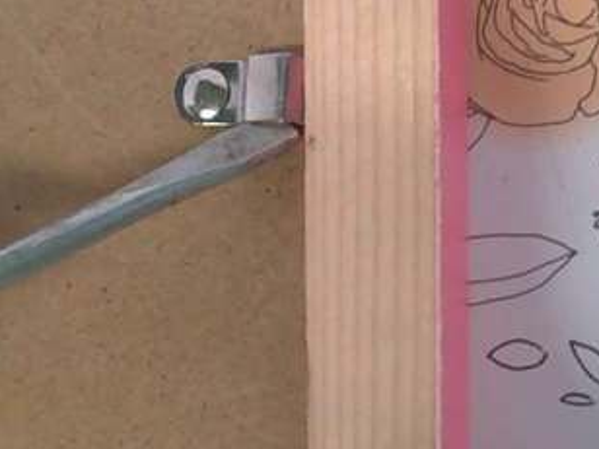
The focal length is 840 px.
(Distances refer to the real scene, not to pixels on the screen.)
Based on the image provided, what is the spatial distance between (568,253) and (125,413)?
60 mm

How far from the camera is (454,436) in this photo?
0.296 feet

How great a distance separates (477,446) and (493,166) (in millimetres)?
34

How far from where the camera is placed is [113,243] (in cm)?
11.2

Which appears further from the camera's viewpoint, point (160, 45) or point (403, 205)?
point (160, 45)

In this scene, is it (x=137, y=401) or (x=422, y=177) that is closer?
(x=422, y=177)

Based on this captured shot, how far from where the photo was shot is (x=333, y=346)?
3.38 inches

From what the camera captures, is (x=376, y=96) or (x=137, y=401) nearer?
(x=376, y=96)

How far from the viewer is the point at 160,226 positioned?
11.0 centimetres

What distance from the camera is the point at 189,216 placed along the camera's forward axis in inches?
4.27

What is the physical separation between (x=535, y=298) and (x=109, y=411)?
5.7cm

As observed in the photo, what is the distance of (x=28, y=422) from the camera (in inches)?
4.51

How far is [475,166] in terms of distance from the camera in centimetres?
10.2

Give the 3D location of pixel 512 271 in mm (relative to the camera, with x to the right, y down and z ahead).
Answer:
(26, 6, 99)

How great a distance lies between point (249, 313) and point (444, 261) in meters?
0.029

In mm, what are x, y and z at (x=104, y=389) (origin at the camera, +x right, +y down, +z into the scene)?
(-26, 22, 111)

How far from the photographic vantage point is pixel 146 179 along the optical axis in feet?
0.315

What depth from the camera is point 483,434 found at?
0.099 meters

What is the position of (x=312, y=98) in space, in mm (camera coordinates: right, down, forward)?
(1, -13, 90)

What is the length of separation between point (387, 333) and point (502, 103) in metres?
0.034

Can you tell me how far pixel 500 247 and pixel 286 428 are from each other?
34 mm
